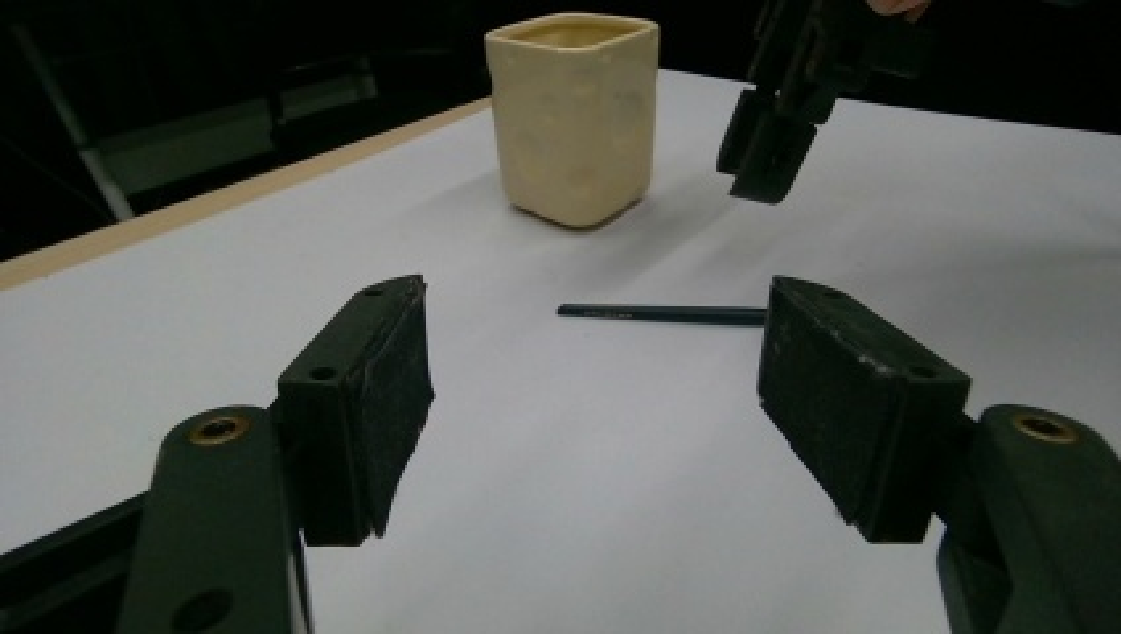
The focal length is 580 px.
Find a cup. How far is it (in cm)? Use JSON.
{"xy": [569, 59], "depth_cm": 29.6}
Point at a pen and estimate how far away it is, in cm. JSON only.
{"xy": [725, 315], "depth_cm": 28.3}
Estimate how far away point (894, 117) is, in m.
0.502
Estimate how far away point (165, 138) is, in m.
1.467
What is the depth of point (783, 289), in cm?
10.0
